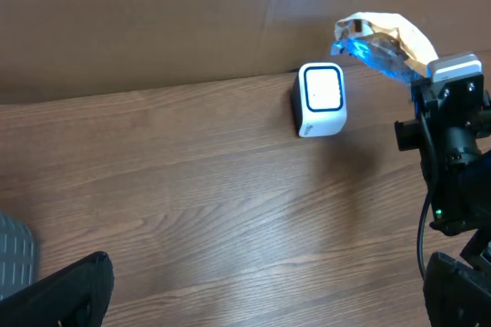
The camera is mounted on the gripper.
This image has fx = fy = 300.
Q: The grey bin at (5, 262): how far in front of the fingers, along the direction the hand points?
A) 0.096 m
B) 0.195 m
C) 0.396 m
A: B
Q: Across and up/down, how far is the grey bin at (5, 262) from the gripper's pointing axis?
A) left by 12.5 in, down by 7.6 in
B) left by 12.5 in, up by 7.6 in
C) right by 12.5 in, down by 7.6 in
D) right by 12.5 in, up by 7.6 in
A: A
